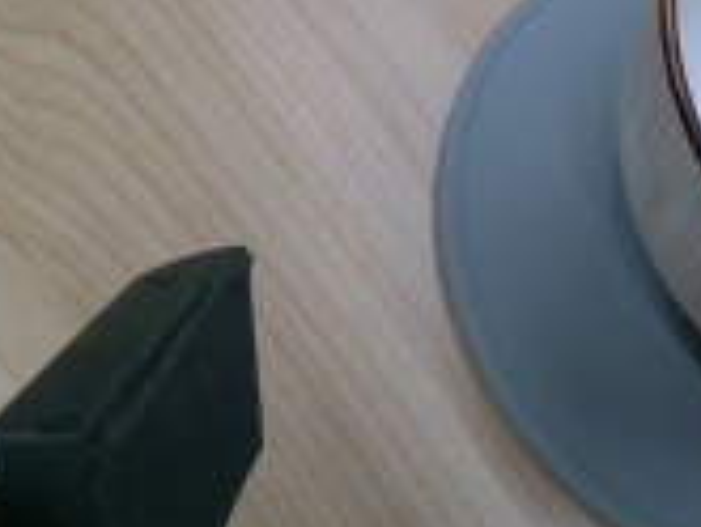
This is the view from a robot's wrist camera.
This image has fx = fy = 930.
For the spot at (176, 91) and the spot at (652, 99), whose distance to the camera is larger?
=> The spot at (176, 91), I'd say.
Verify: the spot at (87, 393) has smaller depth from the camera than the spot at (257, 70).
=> yes
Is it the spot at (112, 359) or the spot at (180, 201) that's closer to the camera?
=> The spot at (112, 359) is closest.
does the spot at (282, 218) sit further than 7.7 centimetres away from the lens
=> yes
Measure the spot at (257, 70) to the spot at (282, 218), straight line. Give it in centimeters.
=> Roughly 3.6 centimetres in a straight line.
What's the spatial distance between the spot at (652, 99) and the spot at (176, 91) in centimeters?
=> About 10.5 centimetres, straight-line.
